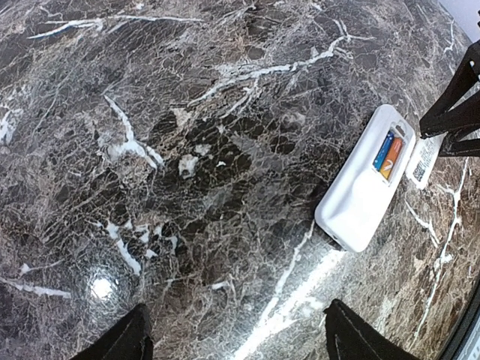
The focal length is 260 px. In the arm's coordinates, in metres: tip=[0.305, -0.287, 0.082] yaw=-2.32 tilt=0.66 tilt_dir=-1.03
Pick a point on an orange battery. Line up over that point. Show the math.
Orange battery: at (387, 165)
Going straight down, the gripper lands at: (217, 285)
Gap right in the image ≈ 0.132 m
Gap up in the image ≈ 0.082 m
Image right, in the arm's axes = (cos(yaw), sin(yaw)) = (cos(-2.32), sin(-2.32)) = (-0.681, -0.732)
Image up, in the arm's axes = (-sin(yaw), cos(yaw)) = (0.732, -0.681)
Move = gap right × image right + gap up × image up = 0.132 × (-0.681, -0.732) + 0.082 × (0.732, -0.681) = (-0.030, -0.152) m
Target = tip + move = (0.305, -0.287) + (-0.030, -0.152) = (0.275, -0.439) m
Distance to move = √((-0.030)² + (-0.152)²) = 0.155 m
Lined up already (within 0.02 m)? 0.155 ≥ 0.02, so no
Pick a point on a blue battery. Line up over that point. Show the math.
Blue battery: at (387, 142)
Going straight down, the gripper lands at: (217, 285)
Gap right in the image ≈ 0.136 m
Gap up in the image ≈ 0.101 m
Image right, in the arm's axes = (cos(yaw), sin(yaw)) = (cos(-2.32), sin(-2.32)) = (-0.681, -0.732)
Image up, in the arm's axes = (-sin(yaw), cos(yaw)) = (0.732, -0.681)
Move = gap right × image right + gap up × image up = 0.136 × (-0.681, -0.732) + 0.101 × (0.732, -0.681) = (-0.019, -0.168) m
Target = tip + move = (0.305, -0.287) + (-0.019, -0.168) = (0.286, -0.455) m
Distance to move = √((-0.019)² + (-0.168)²) = 0.169 m
Lined up already (within 0.02 m)? 0.169 ≥ 0.02, so no
